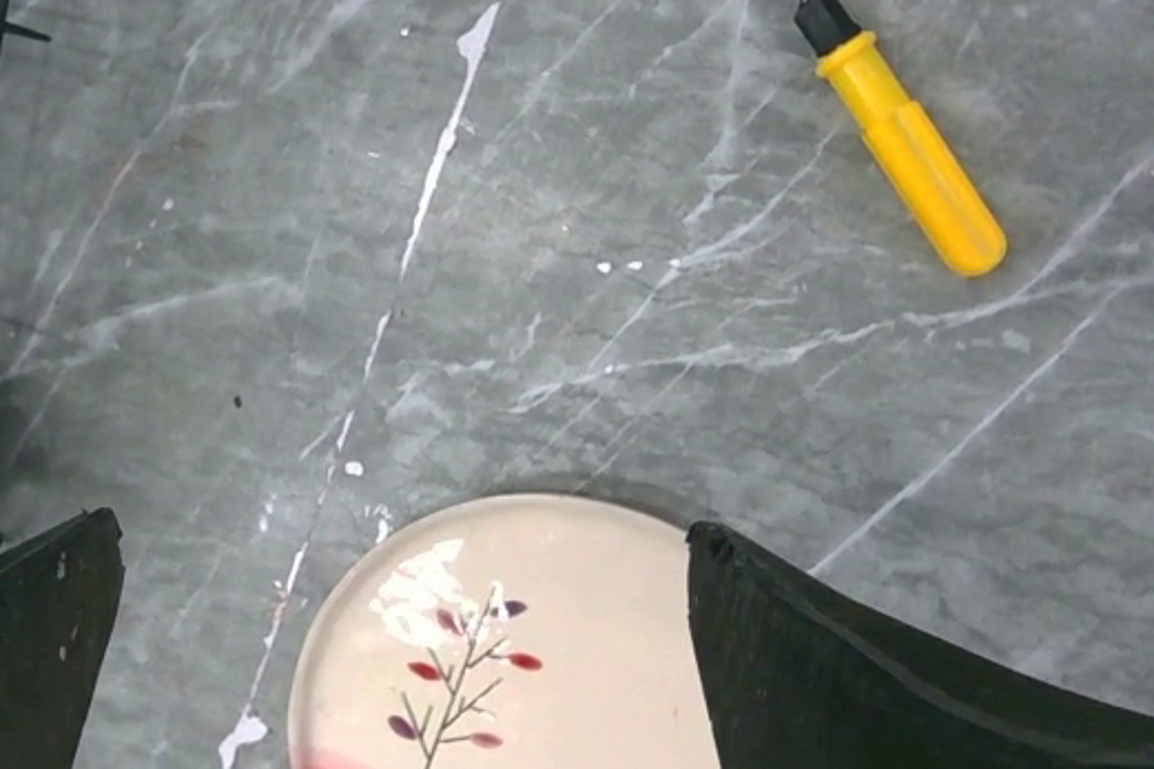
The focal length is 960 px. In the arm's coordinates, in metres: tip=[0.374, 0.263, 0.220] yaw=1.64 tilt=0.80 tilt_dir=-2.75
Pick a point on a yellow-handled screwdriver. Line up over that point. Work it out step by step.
Yellow-handled screwdriver: pixel (909, 149)
Spot straight below the gripper: (602, 399)
Error right in the image ≈ 0.094 m
Error up in the image ≈ 0.080 m
Image right, in the arm's axes = (cos(yaw), sin(yaw)) = (cos(1.64), sin(1.64)) = (-0.069, 0.998)
Image up, in the arm's axes = (-sin(yaw), cos(yaw)) = (-0.998, -0.069)
Move = error right × image right + error up × image up = 0.094 × (-0.069, 0.998) + 0.080 × (-0.998, -0.069) = (-0.086, 0.088) m
Goal = tip + move = (0.374, 0.263) + (-0.086, 0.088) = (0.288, 0.351) m
Length of the move = √((-0.086)² + 0.088²) = 0.123 m
Lined up before the move (within 0.02 m)? 0.123 ≥ 0.02, so no
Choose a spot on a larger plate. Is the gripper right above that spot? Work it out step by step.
Larger plate: pixel (497, 721)
Spot straight below the gripper: (602, 399)
Error right in the image ≈ -0.037 m
Error up in the image ≈ -0.124 m
Image right, in the arm's axes = (cos(yaw), sin(yaw)) = (cos(1.64), sin(1.64)) = (-0.069, 0.998)
Image up, in the arm's axes = (-sin(yaw), cos(yaw)) = (-0.998, -0.069)
Move = error right × image right + error up × image up = -0.037 × (-0.069, 0.998) + (-0.124) × (-0.998, -0.069) = (0.126, -0.028) m
Goal = tip + move = (0.374, 0.263) + (0.126, -0.028) = (0.500, 0.235) m
Length of the move = √(0.126² + (-0.028)²) = 0.129 m
Lined up (within 0.02 m)? 0.129 ≥ 0.02, so no
